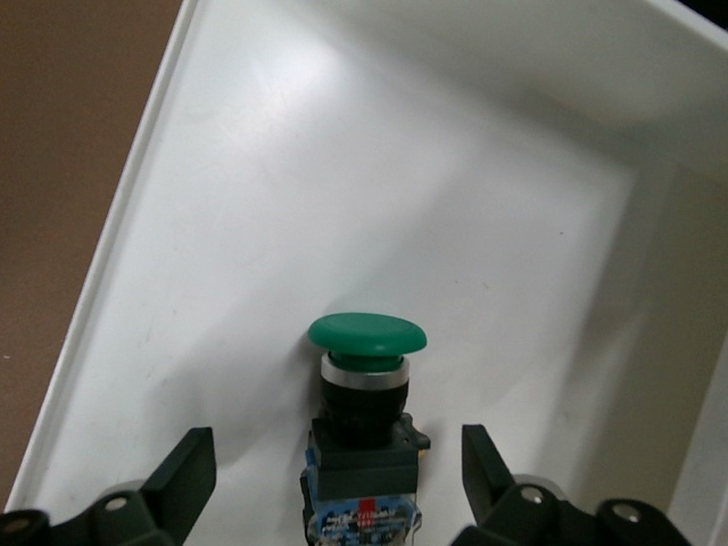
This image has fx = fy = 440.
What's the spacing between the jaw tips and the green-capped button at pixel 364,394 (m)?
0.039 meters from the fingertips.
